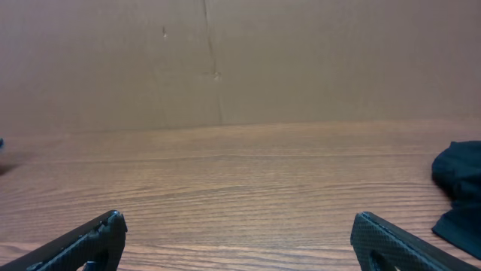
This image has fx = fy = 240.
(1) Does the fabric at pixel [456, 164] appear on the right-hand side relative to the gripper?
Solution: yep
(2) how far ahead along the gripper direction is the fabric at pixel [456, 164]
Reply in plain English.
Solution: Around 24.0 cm to go.
